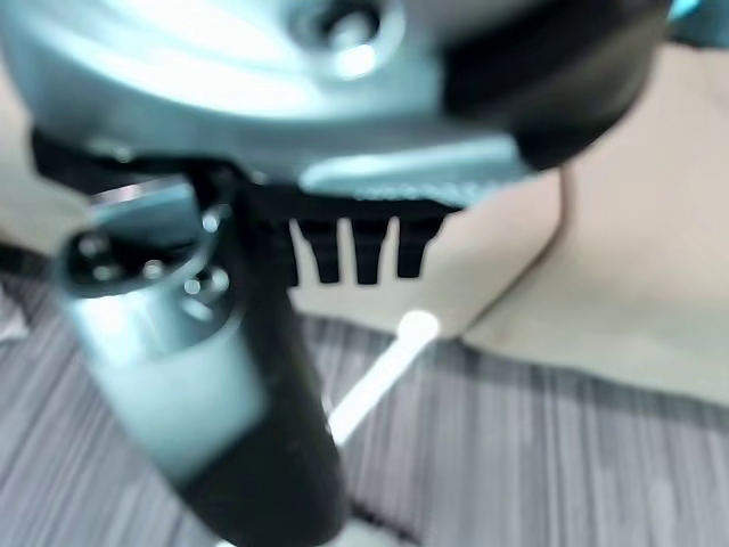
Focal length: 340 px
Between the point at <177, 463> and the point at <674, 81>, what's closest to the camera?
the point at <177, 463>
the point at <599, 152> further from lens than the point at <215, 426>
Answer yes or no.
yes
Distance of the point at <188, 107> from the lens?
about 4.6 cm
Work out how far the point at <168, 107> is from the camera's viewpoint.
about 4.6 cm
Q: distance between the point at <188, 107> and the point at <168, 107>?
about 0.3 cm
i need the depth for the point at <343, 90>
about 4.6 cm
